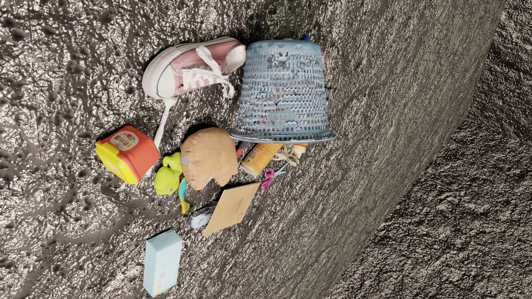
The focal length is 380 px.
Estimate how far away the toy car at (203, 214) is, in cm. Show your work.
Edges: (188, 221), (216, 206)
Actual size ≈ 8.5 cm
Apparent size = √((216 - 188)² + (221 - 206)²) = 32 px
Distance = focal length · actual size / apparent size = 380 · 8.5 / 32 = 100.9 cm
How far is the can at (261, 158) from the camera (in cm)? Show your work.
Edges: (281, 143), (253, 177)
Actual size ≈ 12.2 cm
Apparent size = √((281 - 253)² + (177 - 143)²) = 44 px
Distance = focal length · actual size / apparent size = 380 · 12.2 / 44 = 105.4 cm
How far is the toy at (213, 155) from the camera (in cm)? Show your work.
Edges: (201, 129), (201, 190)
Actual size ≈ 14.3 cm
Apparent size = 190 - 129 = 61 px
Distance = focal length · actual size / apparent size = 380 · 14.3 / 61 = 89.1 cm
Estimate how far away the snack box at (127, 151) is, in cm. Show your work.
Edges: (97, 141), (142, 177)
Actual size ≈ 10.7 cm
Apparent size = √((142 - 97)² + (177 - 141)²) = 58 px
Distance = focal length · actual size / apparent size = 380 · 10.7 / 58 = 70.1 cm
